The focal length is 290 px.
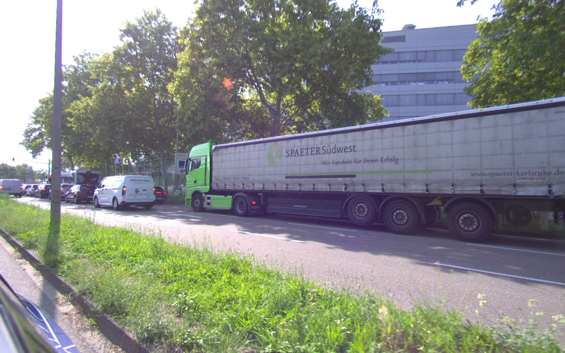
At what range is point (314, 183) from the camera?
11.1 m

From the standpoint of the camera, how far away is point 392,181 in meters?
9.21

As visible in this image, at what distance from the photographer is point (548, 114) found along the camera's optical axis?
689cm

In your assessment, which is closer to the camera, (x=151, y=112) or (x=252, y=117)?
(x=252, y=117)

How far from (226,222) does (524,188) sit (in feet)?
30.9

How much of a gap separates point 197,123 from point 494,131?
15.3m

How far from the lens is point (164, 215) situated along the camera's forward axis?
14.7 m

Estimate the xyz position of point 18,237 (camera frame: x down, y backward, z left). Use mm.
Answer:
(1231, -6002, 5316)

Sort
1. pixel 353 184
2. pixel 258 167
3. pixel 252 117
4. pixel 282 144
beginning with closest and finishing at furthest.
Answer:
pixel 353 184 < pixel 282 144 < pixel 258 167 < pixel 252 117

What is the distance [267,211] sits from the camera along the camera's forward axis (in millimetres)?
13035

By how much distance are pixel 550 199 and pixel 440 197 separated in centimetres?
231

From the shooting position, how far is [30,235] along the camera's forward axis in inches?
254

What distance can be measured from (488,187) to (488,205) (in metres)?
0.75

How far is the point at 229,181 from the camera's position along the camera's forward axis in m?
14.3

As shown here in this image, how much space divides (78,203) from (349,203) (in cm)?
2064

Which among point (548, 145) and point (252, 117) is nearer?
point (548, 145)

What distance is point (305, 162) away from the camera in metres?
11.4

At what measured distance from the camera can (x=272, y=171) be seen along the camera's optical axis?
1248 cm

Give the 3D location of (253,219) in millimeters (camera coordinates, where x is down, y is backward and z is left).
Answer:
(1910, -13293, 1101)

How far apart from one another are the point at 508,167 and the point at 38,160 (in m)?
61.2

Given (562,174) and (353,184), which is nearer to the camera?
(562,174)

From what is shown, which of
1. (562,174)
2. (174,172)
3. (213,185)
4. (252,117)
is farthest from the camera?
(174,172)

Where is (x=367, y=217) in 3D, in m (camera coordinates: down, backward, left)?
(1.35, -9.68, -2.96)
